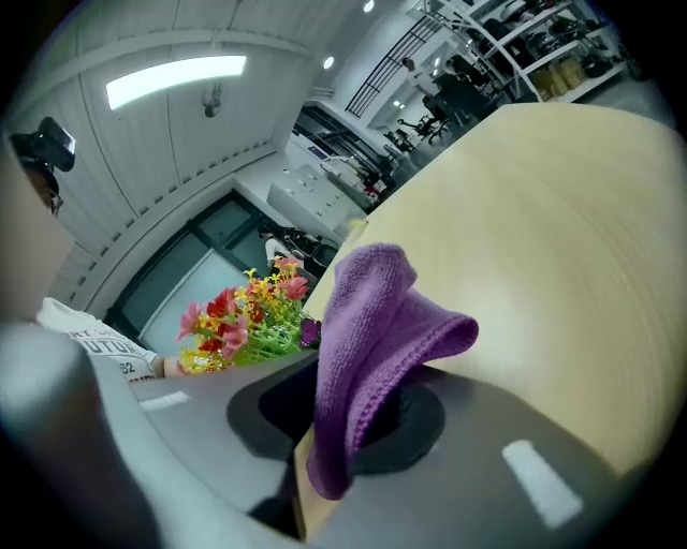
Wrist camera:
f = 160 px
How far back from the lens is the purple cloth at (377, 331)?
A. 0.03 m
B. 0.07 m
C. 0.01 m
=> B. 0.07 m
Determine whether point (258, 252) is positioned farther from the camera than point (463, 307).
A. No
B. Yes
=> B. Yes
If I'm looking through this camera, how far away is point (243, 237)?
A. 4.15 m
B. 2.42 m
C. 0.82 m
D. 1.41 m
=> B. 2.42 m
